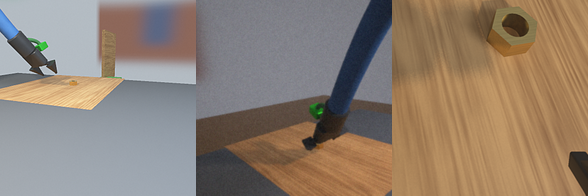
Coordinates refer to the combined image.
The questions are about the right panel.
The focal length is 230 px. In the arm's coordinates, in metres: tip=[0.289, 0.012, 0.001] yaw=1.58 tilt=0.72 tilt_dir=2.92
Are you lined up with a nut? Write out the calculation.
Nut: pixel (515, 23)
Spot straight below the gripper: (455, 165)
Error right in the image: about 0.042 m
Error up in the image: about 0.103 m
Image right, in the arm's axes = (cos(yaw), sin(yaw)) = (cos(1.58), sin(1.58)) = (-0.009, 1.000)
Image up, in the arm's axes = (-sin(yaw), cos(yaw)) = (-1.000, -0.009)
Move = error right * image right + error up * image up = 0.042 * (-0.009, 1.000) + 0.103 * (-1.000, -0.009) = (-0.103, 0.041) m
New position = tip + move = (0.289, 0.012) + (-0.103, 0.041) = (0.186, 0.053) m
Length of the move = sqrt((-0.103)^2 + 0.041^2) = 0.111 m
Lined up (within 0.02 m)? 0.111 >= 0.02, so no
